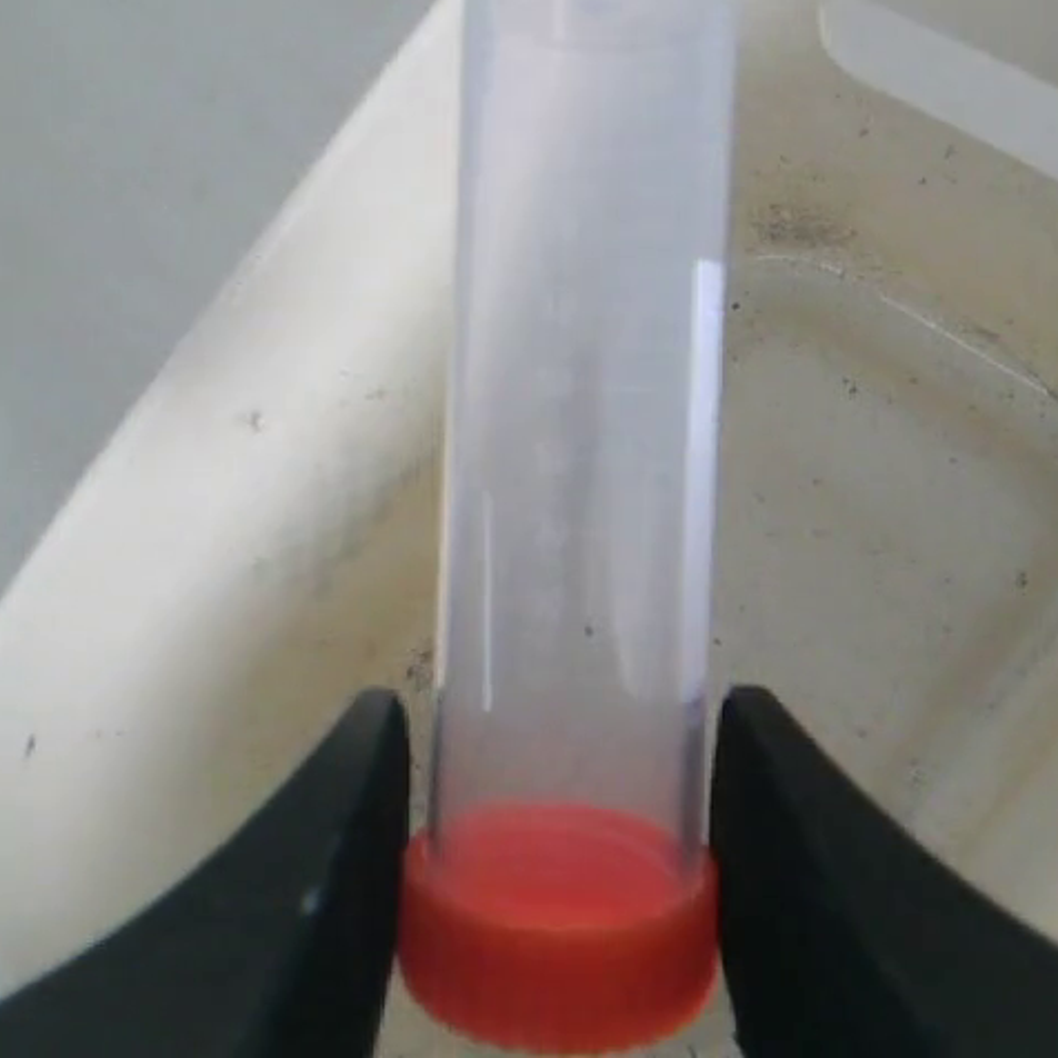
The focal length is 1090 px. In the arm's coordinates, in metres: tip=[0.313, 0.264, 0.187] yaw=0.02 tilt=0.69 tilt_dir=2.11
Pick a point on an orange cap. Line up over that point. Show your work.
Orange cap: pixel (563, 927)
Going straight down, the gripper lands at: (558, 769)
Gap right in the image ≈ 0.008 m
Gap up in the image ≈ -0.013 m
Image right, in the arm's axes = (cos(yaw), sin(yaw)) = (cos(0.02), sin(0.02)) = (1.000, 0.020)
Image up, in the arm's axes = (-sin(yaw), cos(yaw)) = (-0.020, 1.000)
Move = gap right × image right + gap up × image up = 0.008 × (1.000, 0.020) + (-0.013) × (-0.020, 1.000) = (0.008, -0.013) m
Goal = tip + move = (0.313, 0.264) + (0.008, -0.013) = (0.321, 0.251) m
Length of the move = √(0.008² + (-0.013)²) = 0.015 m
Lined up to begin with (within 0.02 m)? 0.015 < 0.02, so yes
